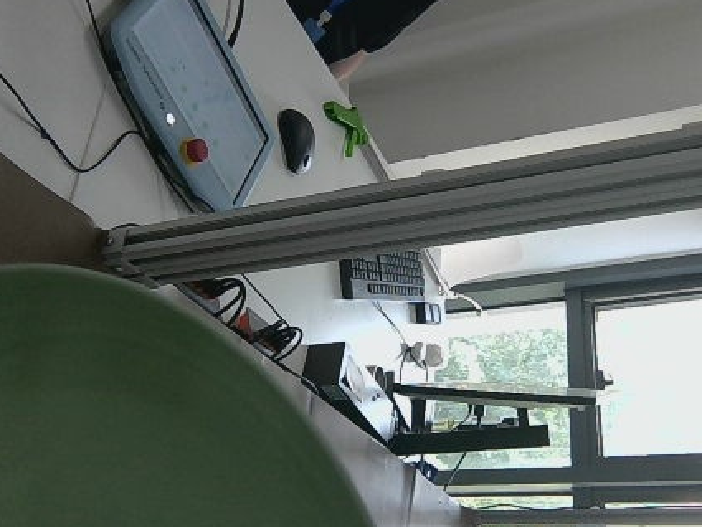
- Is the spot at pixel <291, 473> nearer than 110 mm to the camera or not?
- nope
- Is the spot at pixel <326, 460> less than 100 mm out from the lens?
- nope
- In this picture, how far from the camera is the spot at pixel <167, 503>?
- ~198 mm
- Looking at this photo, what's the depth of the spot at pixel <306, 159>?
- ~1300 mm
